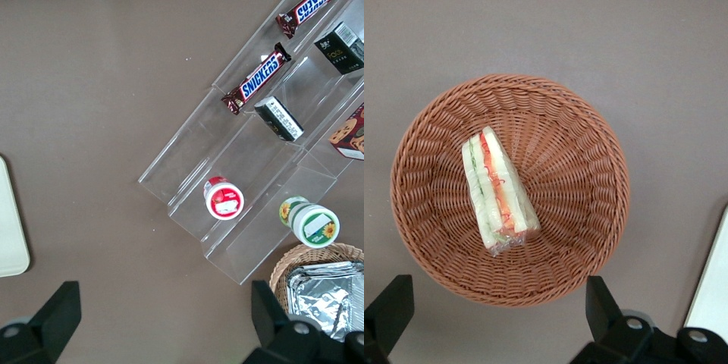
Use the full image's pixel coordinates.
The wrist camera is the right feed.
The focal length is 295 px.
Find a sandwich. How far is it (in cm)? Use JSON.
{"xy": [498, 194], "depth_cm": 30.9}
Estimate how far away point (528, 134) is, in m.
0.381
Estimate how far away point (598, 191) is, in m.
0.386
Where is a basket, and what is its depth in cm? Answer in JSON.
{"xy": [598, 227], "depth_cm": 38.2}
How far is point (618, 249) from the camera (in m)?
0.424
